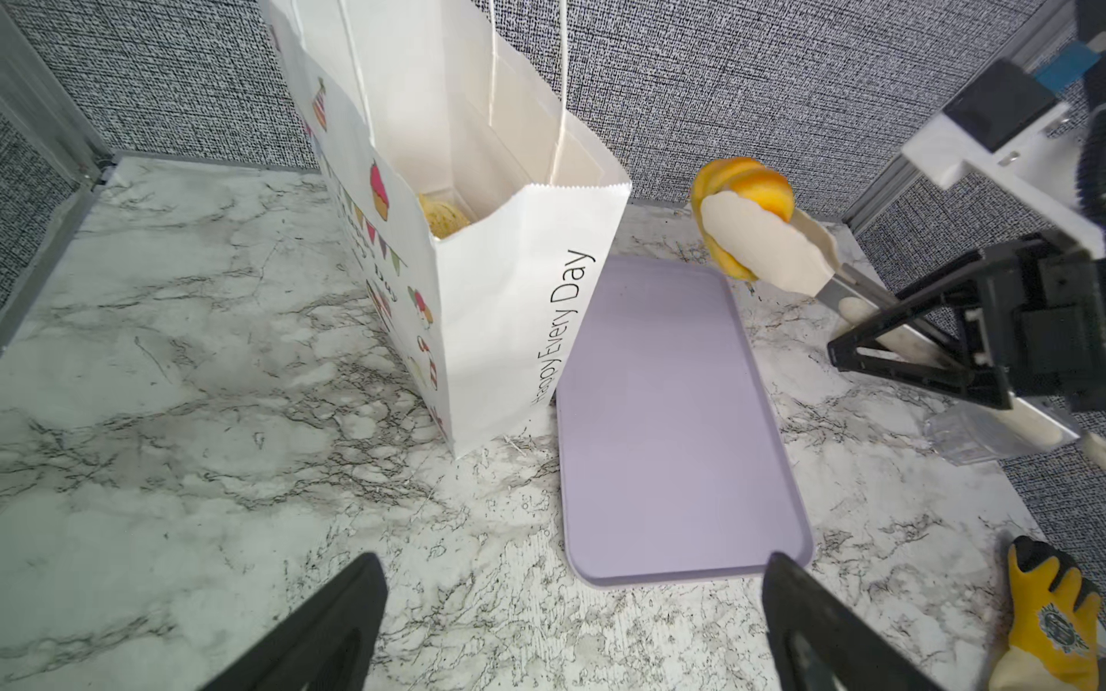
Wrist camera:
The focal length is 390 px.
Estimate the actual length of the lilac tray at 681,500. Give it in millimeters. Roughly is fine. Leave out the unit. 381
What distance separates the white paper bag at 432,113 from the camera, in millimeters? Roughly is fine. Leave out the unit. 322
Please tell me the depth of the lilac tray at 681,500 as seen from the camera. Give it in millimeters. Roughly is fine. Leave out the unit. 403
